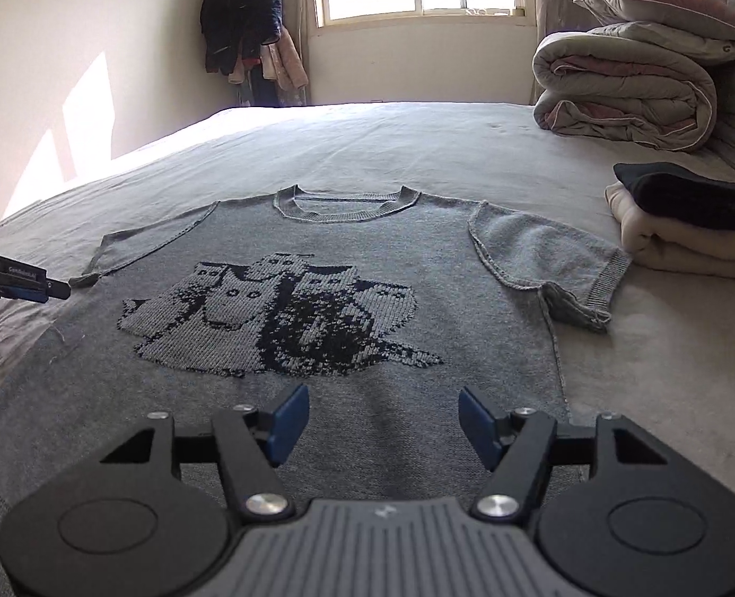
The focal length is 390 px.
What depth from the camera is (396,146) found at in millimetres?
725

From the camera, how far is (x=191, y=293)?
0.33 meters

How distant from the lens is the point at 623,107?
708 millimetres

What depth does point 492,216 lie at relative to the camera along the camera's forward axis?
1.314ft

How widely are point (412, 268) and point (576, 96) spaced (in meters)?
0.77

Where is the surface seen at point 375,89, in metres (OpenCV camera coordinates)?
(0.042, -1.321, 2.256)

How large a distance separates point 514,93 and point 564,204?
202.0 cm

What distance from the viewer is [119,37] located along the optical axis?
4.643 ft

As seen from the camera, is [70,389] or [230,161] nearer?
[70,389]

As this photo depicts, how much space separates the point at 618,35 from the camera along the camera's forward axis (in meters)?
0.65

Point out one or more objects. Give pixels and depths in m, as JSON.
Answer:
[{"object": "pillow", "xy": [676, 40], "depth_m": 0.549}, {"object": "grey knitted short-sleeved sweater", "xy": [380, 272], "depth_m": 0.324}]

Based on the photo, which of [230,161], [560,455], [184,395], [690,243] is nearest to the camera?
[560,455]

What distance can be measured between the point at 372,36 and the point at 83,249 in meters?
2.30

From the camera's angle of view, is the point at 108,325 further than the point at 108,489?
Yes

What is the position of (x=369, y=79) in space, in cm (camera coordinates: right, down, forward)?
(0.1, -139.3, 223.7)

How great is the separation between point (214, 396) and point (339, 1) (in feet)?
9.08

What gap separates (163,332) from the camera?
0.28 m

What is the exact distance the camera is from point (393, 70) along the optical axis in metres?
2.16
